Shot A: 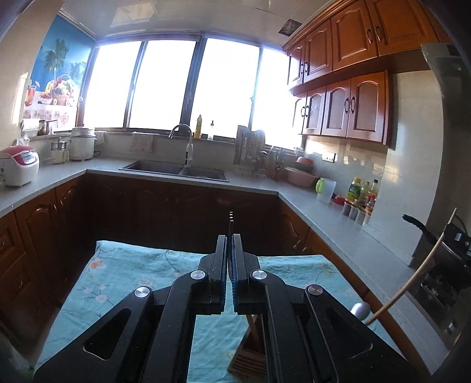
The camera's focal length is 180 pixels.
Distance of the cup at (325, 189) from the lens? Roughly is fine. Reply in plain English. Around 114 cm.
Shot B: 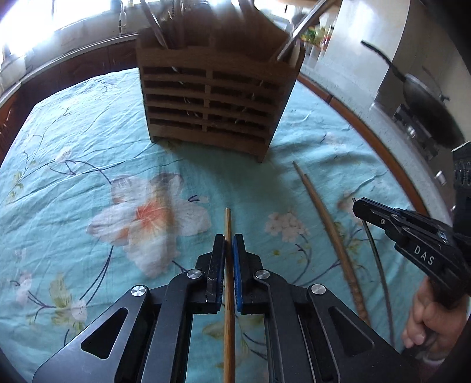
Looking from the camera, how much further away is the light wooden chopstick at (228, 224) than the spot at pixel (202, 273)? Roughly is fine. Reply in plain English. Approximately 7 cm.
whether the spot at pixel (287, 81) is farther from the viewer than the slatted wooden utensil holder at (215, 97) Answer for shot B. no
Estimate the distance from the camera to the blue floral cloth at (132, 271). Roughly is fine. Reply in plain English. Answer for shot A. The blue floral cloth at (132, 271) sits about 40 cm away.
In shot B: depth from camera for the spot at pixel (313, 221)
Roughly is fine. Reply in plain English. Somewhere near 17 cm.
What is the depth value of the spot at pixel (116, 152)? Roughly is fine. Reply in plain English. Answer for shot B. I'd say 19 cm.
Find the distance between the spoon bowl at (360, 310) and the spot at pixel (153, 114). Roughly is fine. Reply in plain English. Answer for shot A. I get 211 cm.
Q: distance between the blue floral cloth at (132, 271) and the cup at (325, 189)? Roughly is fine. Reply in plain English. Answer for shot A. My estimate is 122 cm.
